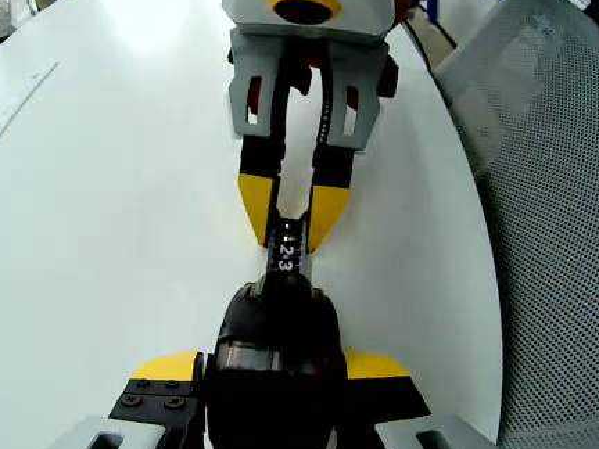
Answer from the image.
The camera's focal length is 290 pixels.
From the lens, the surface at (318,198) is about 16.9 cm away.
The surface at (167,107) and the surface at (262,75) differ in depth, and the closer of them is the surface at (262,75).
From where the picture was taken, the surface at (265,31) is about 13.0 cm away.
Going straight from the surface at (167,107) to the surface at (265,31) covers 16.7 cm.
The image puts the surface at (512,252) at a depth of 18.6 cm.
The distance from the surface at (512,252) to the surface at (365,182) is 13.4 cm.
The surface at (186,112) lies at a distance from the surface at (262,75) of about 13.5 cm.
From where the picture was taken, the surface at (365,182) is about 21.7 cm away.
